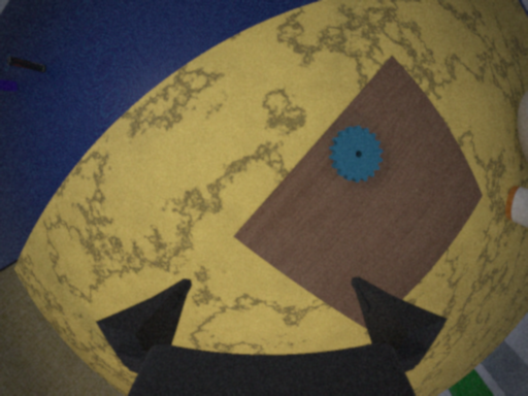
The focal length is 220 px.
How much further along its pointing direction must the tool tip go to reach the level of the gear? -> 8.7 cm
Please report the distance between the fingertips and pixel 384,62. -> 23.5 cm
I need to center on the gear. Shift left or right? -> right
